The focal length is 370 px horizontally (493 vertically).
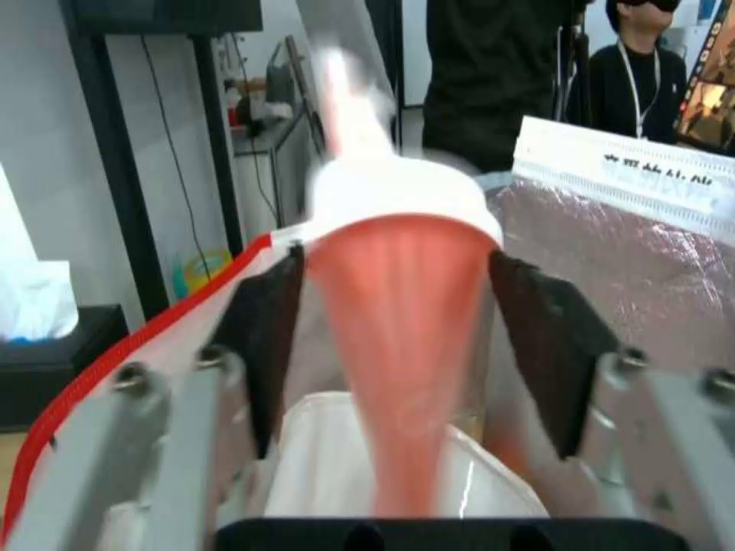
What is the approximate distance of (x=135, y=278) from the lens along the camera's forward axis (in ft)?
2.617

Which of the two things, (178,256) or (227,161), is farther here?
(227,161)

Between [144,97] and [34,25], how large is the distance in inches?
11.10

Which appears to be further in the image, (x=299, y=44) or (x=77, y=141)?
(x=299, y=44)

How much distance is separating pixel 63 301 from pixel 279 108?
5.678 feet

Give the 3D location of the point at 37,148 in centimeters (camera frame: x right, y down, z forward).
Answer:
(-57.1, -16.7, 64.0)

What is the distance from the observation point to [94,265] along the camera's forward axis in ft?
2.499

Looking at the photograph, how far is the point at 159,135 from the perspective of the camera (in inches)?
38.39

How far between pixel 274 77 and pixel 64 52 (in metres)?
1.660

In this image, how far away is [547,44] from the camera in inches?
33.06

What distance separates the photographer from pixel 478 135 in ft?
2.986

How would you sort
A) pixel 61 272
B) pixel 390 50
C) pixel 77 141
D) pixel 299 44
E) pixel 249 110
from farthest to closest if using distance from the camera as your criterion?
pixel 299 44 > pixel 249 110 > pixel 390 50 > pixel 77 141 > pixel 61 272

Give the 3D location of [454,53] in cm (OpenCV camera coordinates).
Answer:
(20.5, -40.1, 88.6)

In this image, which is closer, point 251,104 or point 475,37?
point 475,37

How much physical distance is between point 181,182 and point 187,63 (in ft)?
0.880

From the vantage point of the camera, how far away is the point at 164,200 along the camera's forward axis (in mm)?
1000

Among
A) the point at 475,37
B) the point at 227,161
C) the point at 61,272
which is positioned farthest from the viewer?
the point at 227,161

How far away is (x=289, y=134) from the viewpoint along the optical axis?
6.959 feet

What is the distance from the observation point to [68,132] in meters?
0.695

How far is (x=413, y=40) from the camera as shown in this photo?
7.763 feet

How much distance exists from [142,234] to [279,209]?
1.134m

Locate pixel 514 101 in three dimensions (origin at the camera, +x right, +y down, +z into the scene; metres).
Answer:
(0.343, -0.309, 0.870)

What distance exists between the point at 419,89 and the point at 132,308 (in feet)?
7.034
